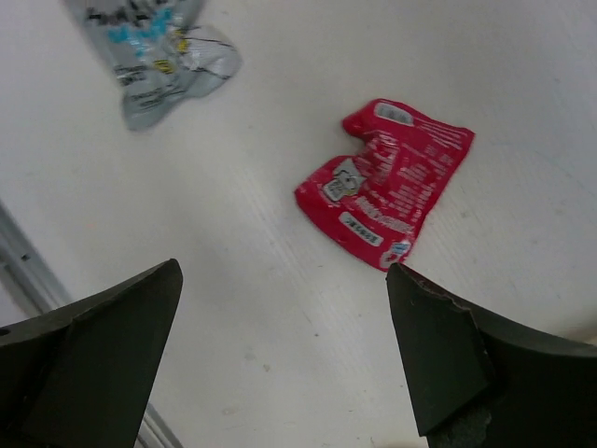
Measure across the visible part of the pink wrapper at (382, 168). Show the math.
True span ≈ 9.3 cm
Edge pixels: (339, 243), (416, 111)
Span in pixels = sqrt((416 - 339)^2 + (243 - 111)^2) = 153 px
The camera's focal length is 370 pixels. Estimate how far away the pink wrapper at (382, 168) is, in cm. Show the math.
Distance from the camera = focal length * true span / span in pixels = 370 * 9.3 / 153 = 22.5 cm
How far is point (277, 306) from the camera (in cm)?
26.6
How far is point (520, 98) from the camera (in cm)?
21.5
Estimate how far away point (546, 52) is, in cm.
20.8
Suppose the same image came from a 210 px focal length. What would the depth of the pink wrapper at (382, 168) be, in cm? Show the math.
Distance from the camera = focal length * true span / span in pixels = 210 * 9.3 / 153 = 12.8 cm
